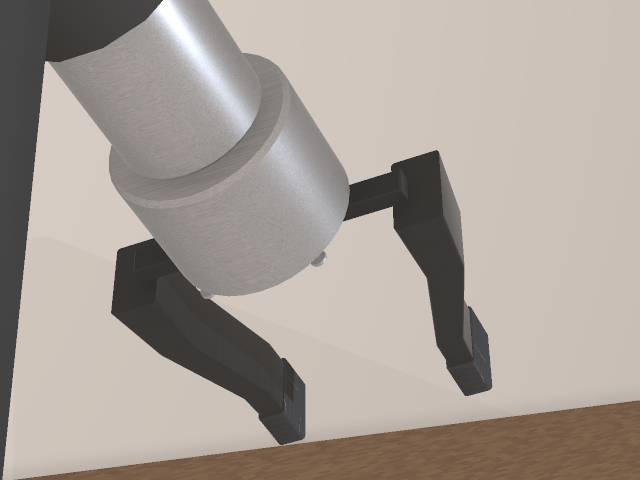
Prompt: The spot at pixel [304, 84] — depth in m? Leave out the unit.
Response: 4.20

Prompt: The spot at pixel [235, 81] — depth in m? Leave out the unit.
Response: 0.45

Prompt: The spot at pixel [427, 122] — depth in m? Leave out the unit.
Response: 4.41

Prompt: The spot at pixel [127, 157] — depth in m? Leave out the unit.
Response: 0.46

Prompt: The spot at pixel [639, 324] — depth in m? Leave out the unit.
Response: 4.91

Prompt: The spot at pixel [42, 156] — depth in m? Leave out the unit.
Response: 3.87

